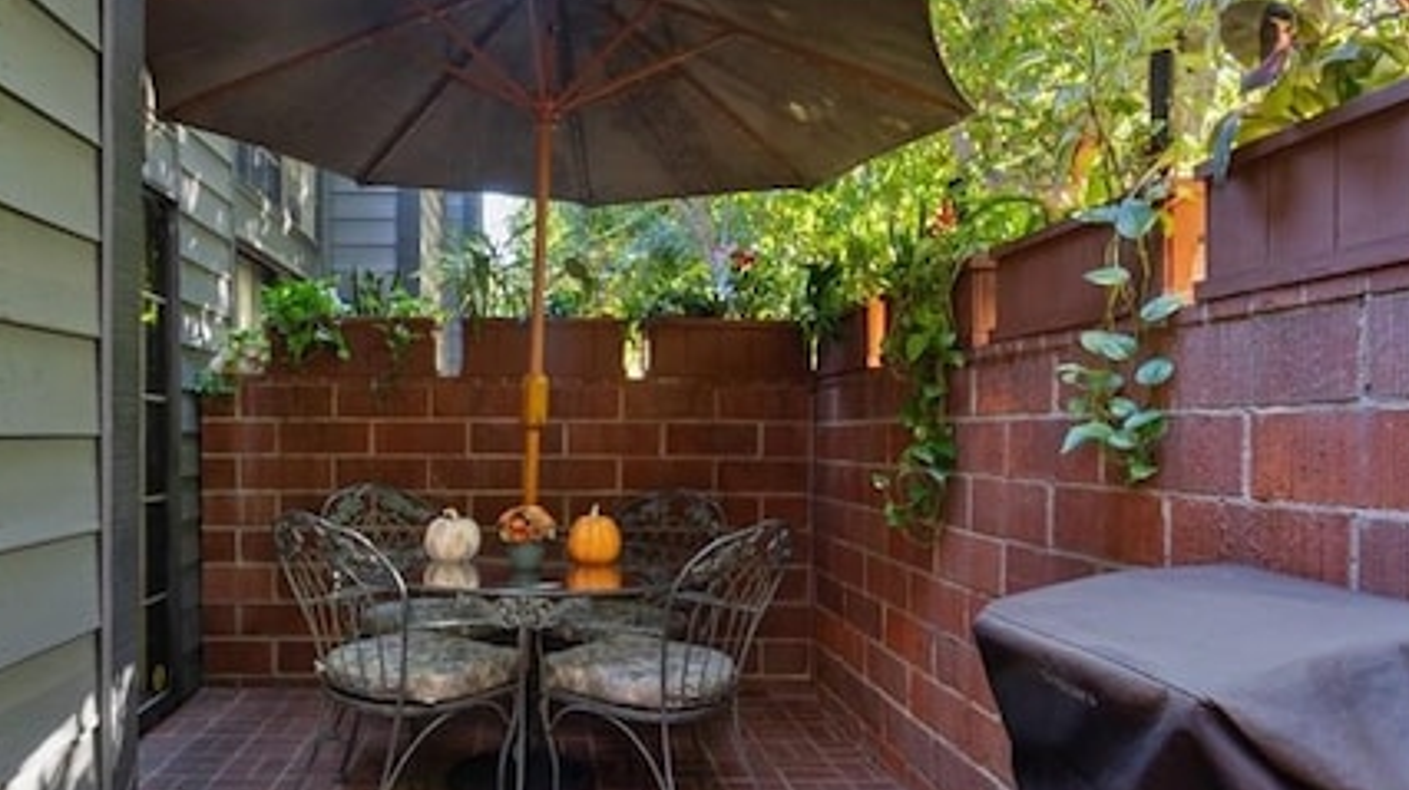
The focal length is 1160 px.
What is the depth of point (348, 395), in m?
4.54
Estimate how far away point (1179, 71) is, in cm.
232.5
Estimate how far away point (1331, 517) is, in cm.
190.7
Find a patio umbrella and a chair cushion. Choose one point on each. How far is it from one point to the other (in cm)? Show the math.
Patio umbrella: at (544, 71), depth ≈ 329.8 cm
Chair cushion: at (428, 669), depth ≈ 314.9 cm
Offset in the image plane ≈ 170.4 cm
Depth offset = 329.8 - 314.9 = 14.9 cm
Distance = √(offset in the image plane² + depth offset²) = √(170.4² + 14.9²) = 171.1 cm
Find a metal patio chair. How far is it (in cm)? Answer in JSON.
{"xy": [676, 666], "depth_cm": 316.5}
